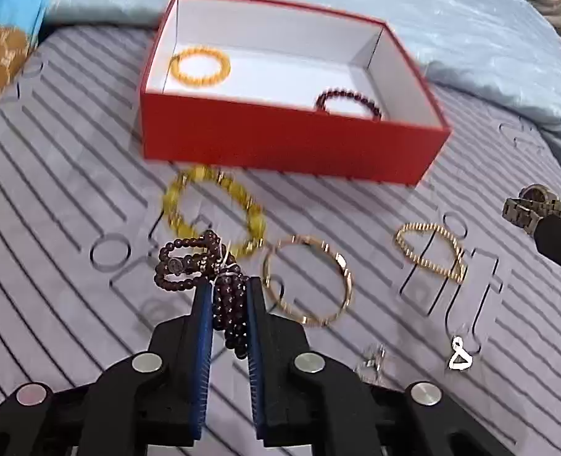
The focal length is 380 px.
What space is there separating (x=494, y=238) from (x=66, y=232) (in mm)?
340

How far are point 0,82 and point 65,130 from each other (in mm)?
130

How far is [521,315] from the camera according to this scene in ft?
0.87

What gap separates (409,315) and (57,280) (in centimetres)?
22.8

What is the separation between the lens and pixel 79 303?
0.20 metres

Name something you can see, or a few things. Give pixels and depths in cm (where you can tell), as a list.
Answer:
- gold chain bracelet (431, 250)
- gold bangle (307, 280)
- orange bead bracelet (200, 65)
- open red box (289, 145): 26.3 cm
- dark purple bead strand (193, 258)
- watch (536, 198): 15.6 cm

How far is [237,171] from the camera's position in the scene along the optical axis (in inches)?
10.97

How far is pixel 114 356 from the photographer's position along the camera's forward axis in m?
0.19

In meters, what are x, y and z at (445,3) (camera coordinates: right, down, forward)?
(0.330, -0.409, 0.581)

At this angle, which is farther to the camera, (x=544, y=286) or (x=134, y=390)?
(x=544, y=286)

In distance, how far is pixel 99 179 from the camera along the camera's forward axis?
0.25 metres

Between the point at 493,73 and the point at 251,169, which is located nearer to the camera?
the point at 251,169

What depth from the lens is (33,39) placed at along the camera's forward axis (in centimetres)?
31.7

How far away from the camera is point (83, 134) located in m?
0.27

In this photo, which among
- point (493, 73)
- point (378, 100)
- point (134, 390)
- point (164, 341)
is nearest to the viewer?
point (134, 390)

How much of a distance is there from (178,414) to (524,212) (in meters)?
0.17

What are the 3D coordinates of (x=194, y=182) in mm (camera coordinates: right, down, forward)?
(-61, -32, 265)

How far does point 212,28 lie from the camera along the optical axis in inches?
13.85
